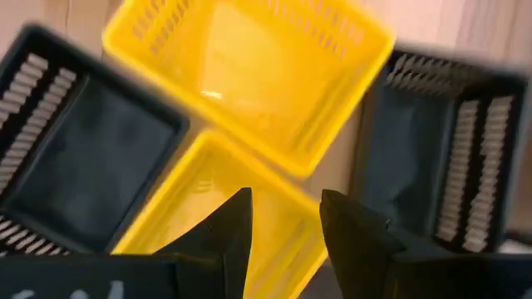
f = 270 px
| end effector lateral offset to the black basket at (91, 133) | Left by 6 inches. |
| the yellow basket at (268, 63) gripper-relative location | Left by 0 inches / up by 2 inches / forward by 6 inches. |
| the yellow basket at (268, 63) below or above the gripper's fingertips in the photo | Above. |
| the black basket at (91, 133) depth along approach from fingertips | 4 inches. |
